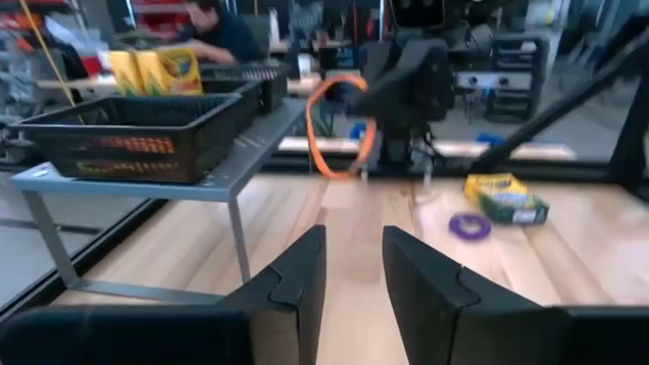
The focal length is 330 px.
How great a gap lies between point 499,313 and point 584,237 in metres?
0.48

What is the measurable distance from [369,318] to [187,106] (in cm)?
28.3

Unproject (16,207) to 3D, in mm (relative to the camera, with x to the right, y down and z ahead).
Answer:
(-2036, 165, 2172)

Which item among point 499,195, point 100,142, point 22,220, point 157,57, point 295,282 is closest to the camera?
point 295,282

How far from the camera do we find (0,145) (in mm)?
2409

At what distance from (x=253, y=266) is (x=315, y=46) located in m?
2.12

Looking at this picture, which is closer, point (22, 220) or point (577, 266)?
point (577, 266)

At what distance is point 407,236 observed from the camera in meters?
0.10

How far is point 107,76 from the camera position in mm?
2066

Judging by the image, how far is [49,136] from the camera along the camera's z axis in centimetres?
26.0

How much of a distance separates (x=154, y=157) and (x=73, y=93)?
7.813 ft

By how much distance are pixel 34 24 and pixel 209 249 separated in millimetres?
2366

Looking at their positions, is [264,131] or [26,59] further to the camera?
[26,59]

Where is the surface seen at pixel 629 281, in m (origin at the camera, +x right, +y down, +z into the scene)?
(0.322, 0.105, 0.344)

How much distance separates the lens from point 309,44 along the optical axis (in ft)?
7.26

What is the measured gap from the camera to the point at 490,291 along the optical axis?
6.3 centimetres

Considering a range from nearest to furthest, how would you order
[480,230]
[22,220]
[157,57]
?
[157,57]
[480,230]
[22,220]

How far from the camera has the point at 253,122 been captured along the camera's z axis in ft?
1.42

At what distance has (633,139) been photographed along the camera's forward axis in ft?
1.62

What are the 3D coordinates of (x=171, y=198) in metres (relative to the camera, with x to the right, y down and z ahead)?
(-0.129, 0.013, 0.279)

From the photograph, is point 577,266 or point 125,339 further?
point 577,266

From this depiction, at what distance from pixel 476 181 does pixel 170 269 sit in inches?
17.39

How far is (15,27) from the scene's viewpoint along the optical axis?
6.438 feet
